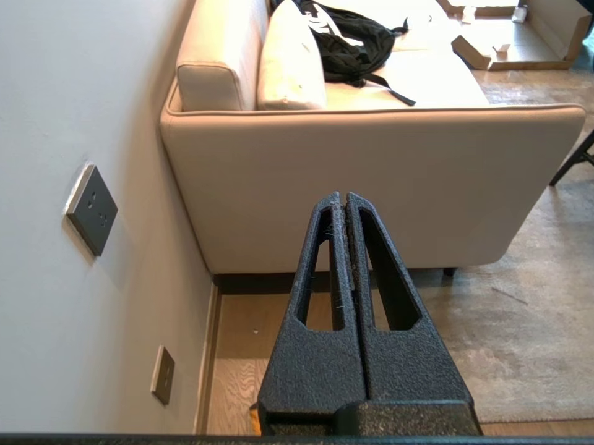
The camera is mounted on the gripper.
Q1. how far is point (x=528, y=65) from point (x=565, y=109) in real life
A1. 164.4cm.

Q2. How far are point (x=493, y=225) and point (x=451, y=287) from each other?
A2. 32.5cm.

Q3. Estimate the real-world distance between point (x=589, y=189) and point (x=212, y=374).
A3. 154.5cm.

